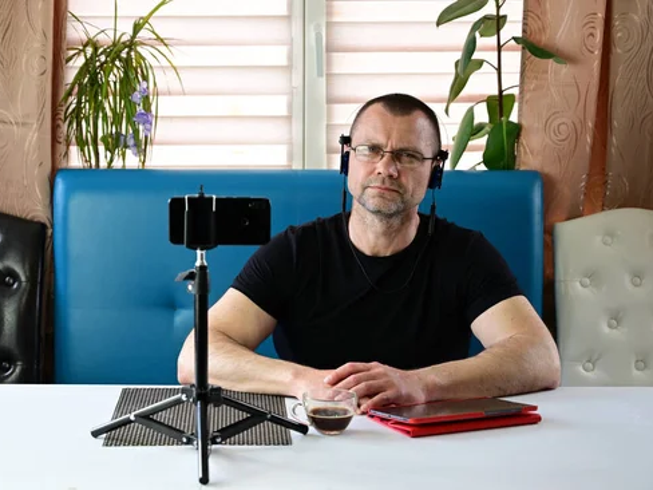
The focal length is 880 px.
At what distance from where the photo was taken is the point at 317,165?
112 inches

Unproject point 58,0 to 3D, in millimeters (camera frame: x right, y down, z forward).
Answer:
(-799, -728, 2594)

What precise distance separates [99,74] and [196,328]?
154 centimetres

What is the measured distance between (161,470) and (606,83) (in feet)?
6.90

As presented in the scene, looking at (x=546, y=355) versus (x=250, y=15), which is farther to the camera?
(x=250, y=15)

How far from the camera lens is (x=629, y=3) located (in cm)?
266

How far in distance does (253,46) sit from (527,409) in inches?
68.4

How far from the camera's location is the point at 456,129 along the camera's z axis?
289 centimetres

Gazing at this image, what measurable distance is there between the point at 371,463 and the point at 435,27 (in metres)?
1.94

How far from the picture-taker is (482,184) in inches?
99.4

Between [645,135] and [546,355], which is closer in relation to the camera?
[546,355]

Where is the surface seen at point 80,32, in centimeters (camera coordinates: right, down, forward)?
(-77, -67, 275)

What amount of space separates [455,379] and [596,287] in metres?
1.12

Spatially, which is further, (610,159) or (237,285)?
(610,159)

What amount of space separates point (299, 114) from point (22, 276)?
994mm

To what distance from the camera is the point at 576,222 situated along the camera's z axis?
8.50 feet

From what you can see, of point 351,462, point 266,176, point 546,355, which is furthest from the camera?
point 266,176

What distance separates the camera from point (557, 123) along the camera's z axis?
2.67m

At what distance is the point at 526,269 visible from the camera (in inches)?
100

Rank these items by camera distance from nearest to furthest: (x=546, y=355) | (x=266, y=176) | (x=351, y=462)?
1. (x=351, y=462)
2. (x=546, y=355)
3. (x=266, y=176)

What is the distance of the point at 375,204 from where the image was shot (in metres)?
2.01

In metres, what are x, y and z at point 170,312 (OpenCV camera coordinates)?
(-0.44, 0.19, 2.49)

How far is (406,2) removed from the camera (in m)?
2.84
